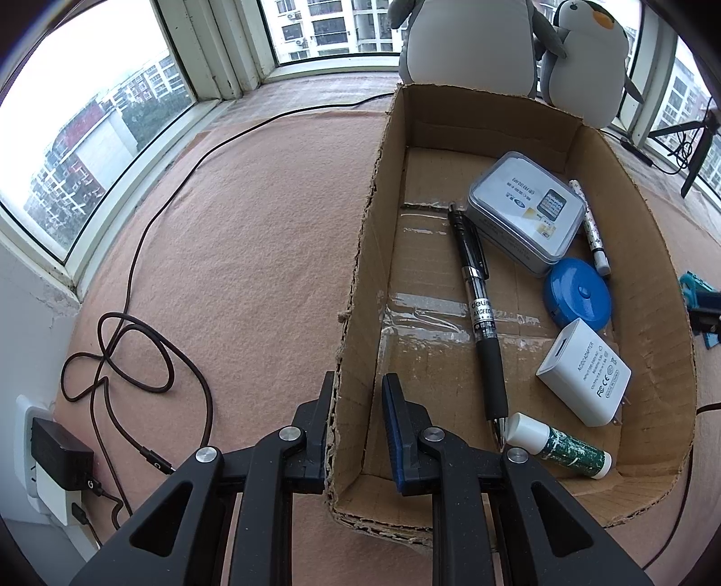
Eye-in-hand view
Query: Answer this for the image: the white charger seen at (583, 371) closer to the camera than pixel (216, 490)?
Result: no
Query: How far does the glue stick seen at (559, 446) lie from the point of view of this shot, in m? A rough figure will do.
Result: 0.09m
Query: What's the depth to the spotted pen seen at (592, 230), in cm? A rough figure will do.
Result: 14cm
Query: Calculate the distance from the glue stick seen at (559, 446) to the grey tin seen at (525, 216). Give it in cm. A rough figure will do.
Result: 13cm
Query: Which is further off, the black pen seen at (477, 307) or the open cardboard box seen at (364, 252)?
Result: the black pen
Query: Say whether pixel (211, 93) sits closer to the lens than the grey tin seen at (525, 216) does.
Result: no
